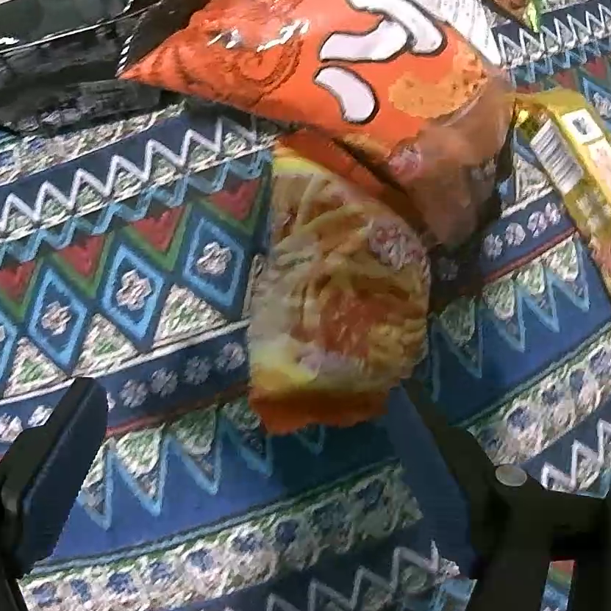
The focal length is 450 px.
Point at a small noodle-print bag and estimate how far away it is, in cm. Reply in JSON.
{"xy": [336, 305], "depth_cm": 13.1}
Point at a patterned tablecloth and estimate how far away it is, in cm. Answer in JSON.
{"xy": [71, 276], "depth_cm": 18.9}
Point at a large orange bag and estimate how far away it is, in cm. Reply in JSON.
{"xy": [321, 55], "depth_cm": 13.2}
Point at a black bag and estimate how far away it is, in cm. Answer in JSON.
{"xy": [42, 62], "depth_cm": 14.8}
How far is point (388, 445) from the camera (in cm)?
16.3
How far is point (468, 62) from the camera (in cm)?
12.6
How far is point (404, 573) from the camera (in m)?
0.139
